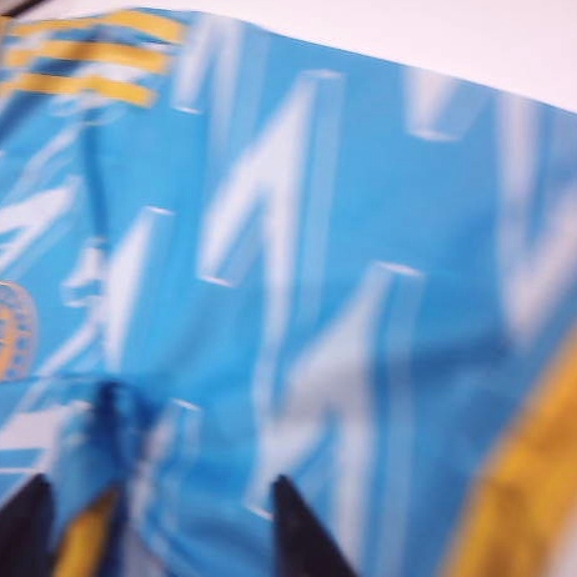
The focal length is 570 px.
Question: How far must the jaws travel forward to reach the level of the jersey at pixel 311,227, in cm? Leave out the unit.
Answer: 13.5

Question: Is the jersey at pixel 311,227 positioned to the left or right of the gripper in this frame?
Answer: right

